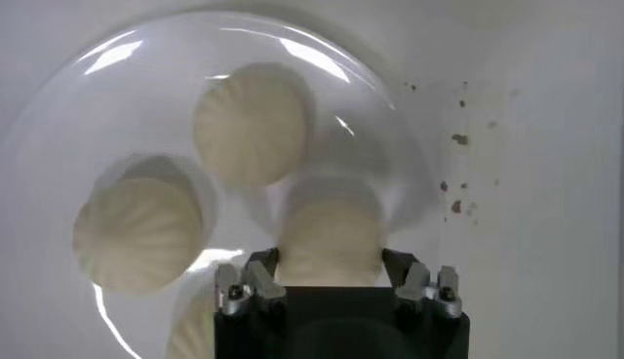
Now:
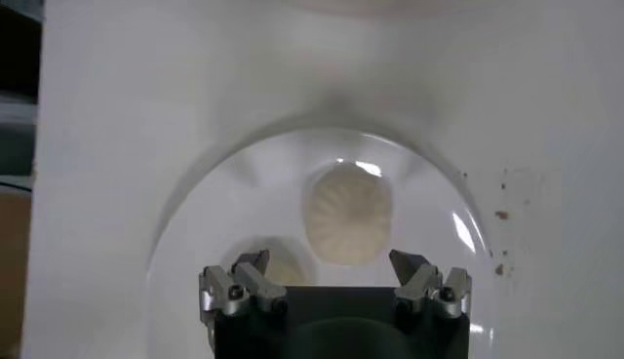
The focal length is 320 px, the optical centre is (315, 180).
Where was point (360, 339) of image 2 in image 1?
on the gripper
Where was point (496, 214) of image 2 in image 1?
[454, 138]
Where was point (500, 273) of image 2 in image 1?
[458, 211]
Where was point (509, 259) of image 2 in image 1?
[468, 193]
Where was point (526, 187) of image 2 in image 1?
[492, 106]
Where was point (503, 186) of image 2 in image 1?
[462, 104]
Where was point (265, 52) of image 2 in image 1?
out of view
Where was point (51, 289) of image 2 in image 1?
out of view
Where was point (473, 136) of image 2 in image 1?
[424, 40]
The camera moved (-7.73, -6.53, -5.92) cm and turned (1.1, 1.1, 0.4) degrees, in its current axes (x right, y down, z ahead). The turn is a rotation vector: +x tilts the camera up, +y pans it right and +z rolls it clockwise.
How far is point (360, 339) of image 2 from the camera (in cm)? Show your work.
In image 1: it moves with the camera, so can't triangulate
Depth by eye ≈ 12.6 cm
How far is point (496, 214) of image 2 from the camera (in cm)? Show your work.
In image 1: (454, 138)
Lens distortion: small
Without the rotation = (454, 138) rotated by (-1.1, -1.1, -0.4) degrees = (446, 144)
Shift in y = 144 - 214 = -70 px
Pixels from centre = 144 - 180 = -36 px
Depth = (focal length · move down - pixels from centre · move ahead) / shift = (320 · (-6.53) - (-36) · (-5.92)) / (-70) = (-2089.6 - 213.12) / (-70) = -2302.72 / (-70) = 32.9 cm
